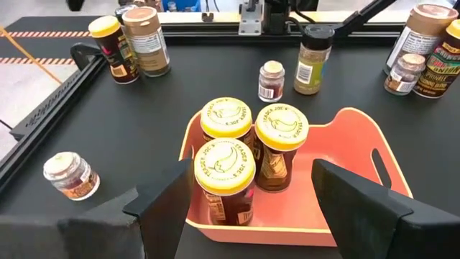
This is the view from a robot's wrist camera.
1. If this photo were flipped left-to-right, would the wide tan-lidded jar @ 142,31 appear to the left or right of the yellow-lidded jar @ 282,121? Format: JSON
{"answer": "right"}
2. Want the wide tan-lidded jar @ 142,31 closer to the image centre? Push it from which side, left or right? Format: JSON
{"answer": "left"}
